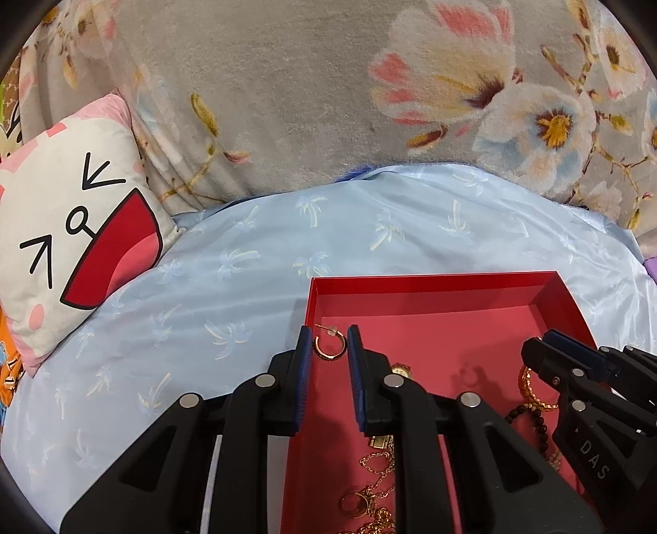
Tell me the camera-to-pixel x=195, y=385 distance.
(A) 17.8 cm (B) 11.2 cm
A
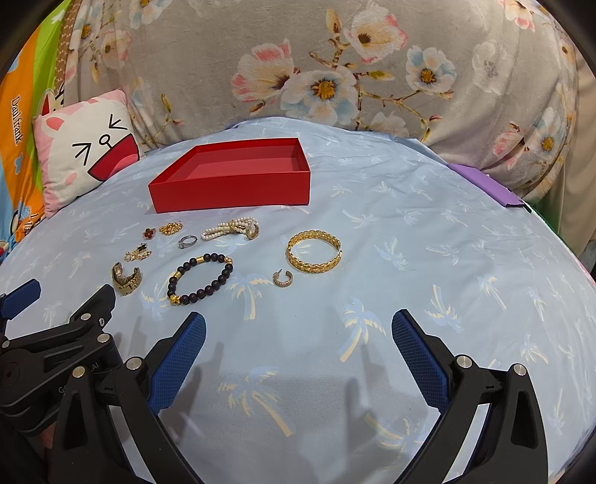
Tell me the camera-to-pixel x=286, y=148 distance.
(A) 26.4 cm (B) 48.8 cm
B
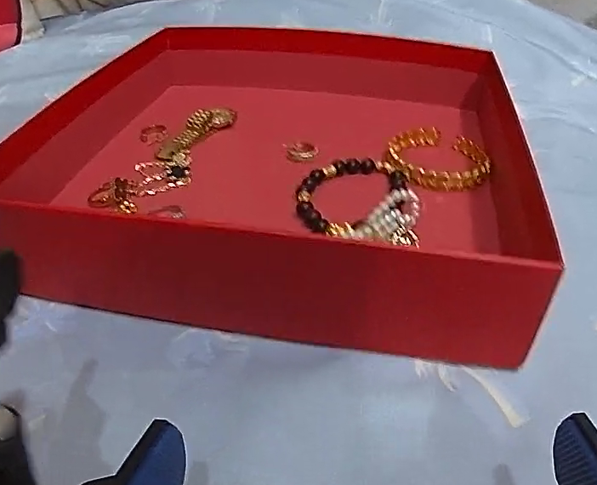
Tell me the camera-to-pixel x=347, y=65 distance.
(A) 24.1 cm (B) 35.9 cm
B
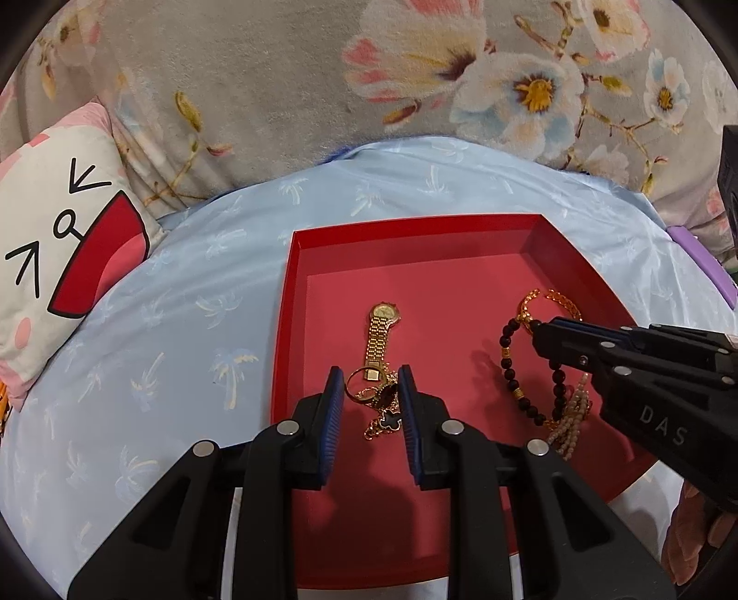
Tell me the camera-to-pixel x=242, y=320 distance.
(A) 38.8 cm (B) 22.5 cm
B
